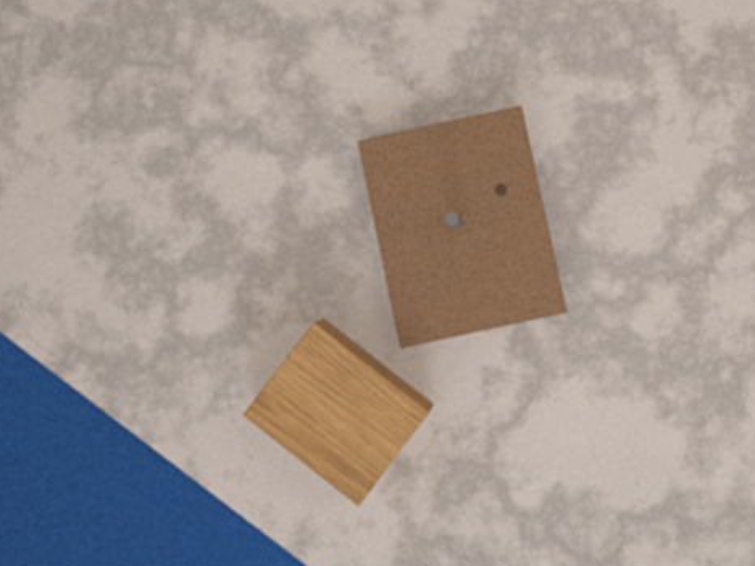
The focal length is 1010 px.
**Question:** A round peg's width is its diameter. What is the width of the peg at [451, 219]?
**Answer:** 8 mm

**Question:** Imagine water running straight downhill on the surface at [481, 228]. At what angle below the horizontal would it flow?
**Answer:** 0°

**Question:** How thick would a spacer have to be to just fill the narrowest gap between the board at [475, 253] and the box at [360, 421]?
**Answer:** 15 mm

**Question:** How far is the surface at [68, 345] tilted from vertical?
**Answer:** 90°

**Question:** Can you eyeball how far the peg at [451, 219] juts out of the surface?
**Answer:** 56 mm

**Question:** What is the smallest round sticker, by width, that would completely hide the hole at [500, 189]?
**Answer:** 8 mm

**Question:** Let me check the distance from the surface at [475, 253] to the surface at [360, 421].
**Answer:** 118 mm

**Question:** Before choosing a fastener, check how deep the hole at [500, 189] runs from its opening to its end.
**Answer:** 4 mm

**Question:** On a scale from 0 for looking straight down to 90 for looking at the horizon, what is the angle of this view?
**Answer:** 7°

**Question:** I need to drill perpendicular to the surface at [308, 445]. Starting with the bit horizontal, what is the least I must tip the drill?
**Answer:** 90°

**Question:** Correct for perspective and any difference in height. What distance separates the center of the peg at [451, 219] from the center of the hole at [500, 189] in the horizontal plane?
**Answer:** 33 mm

